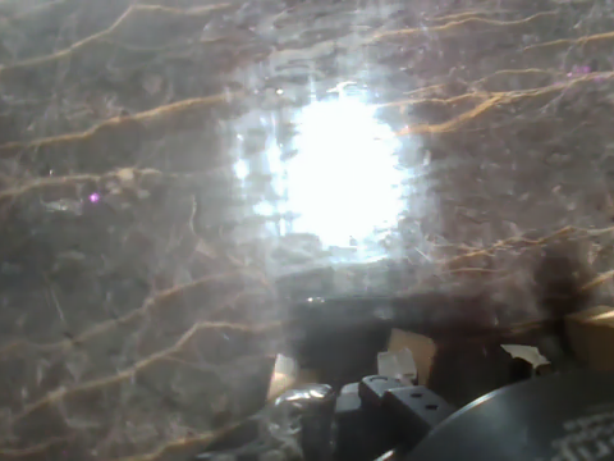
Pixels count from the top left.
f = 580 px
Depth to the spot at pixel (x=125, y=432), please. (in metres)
0.268 meters
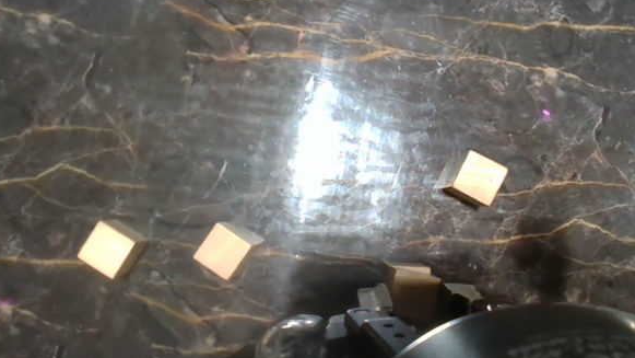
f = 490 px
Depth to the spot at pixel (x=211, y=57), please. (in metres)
0.253 meters
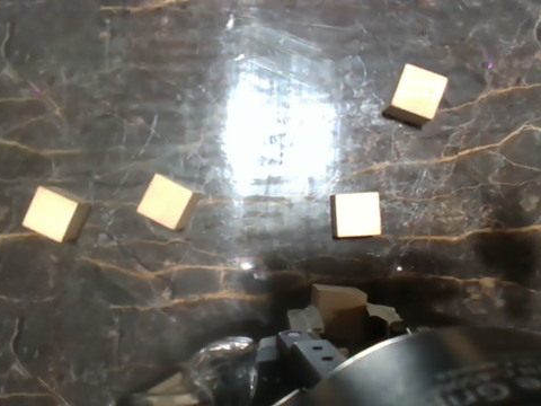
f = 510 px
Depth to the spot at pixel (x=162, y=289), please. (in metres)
0.250 meters
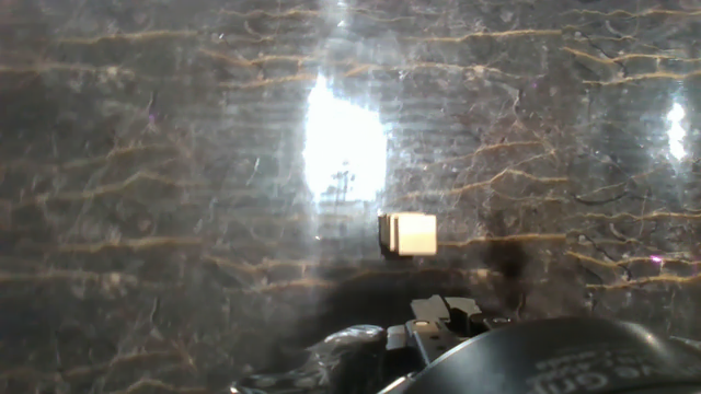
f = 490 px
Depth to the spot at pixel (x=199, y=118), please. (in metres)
0.348 meters
